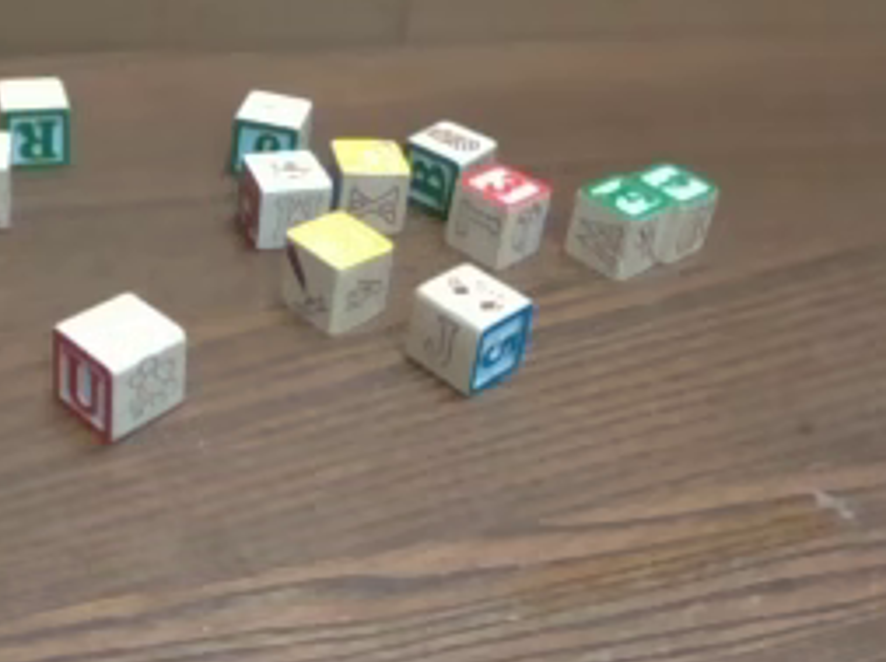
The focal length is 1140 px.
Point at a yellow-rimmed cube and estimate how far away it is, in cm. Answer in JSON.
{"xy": [334, 250], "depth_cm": 41.5}
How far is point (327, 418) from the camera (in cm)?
38.0
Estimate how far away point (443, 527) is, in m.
0.342
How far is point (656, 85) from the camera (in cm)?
67.1
